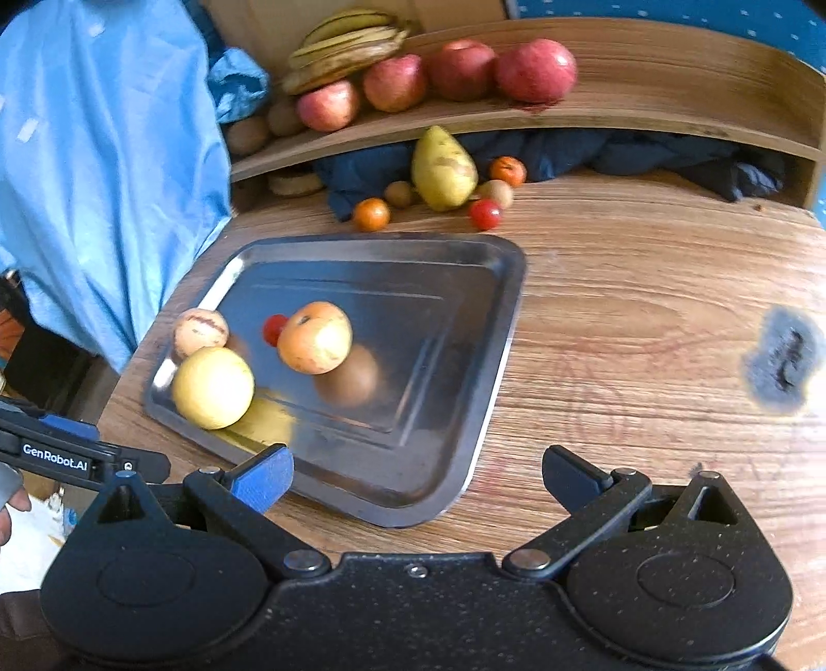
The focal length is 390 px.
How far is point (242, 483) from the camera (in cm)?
9.1
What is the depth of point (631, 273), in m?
0.224
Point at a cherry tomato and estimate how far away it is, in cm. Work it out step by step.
Pixel: (484, 213)
Endpoints: (468, 214), (502, 214)
Size in the image = 502 - 468 = 34 px
Real size ≈ 2.6 cm
Depth = focal length · real size / size in the image = 390 · 2.6 / 34 = 29.8 cm
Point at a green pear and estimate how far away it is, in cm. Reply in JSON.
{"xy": [443, 168], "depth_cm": 27.7}
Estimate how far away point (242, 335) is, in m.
0.305
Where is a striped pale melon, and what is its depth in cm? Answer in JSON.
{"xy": [200, 330], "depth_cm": 27.6}
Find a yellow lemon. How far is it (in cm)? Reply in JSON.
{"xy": [212, 387], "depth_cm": 21.8}
